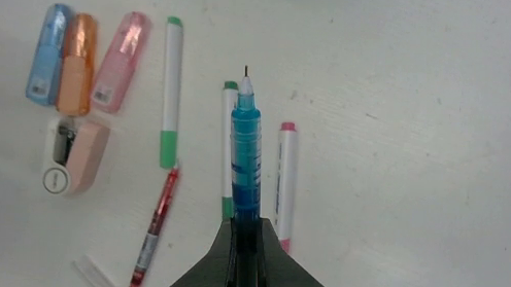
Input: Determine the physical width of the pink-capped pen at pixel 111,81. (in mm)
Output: 25 millimetres.
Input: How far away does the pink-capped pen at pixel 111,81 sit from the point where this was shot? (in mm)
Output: 329 millimetres.
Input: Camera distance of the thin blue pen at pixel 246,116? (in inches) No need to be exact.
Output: 5 inches.
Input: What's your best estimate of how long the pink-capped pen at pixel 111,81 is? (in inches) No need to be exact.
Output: 3 inches.
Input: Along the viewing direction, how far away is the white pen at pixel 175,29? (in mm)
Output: 327 millimetres.
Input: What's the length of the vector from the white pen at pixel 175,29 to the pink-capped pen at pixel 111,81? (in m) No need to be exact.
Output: 0.07 metres.
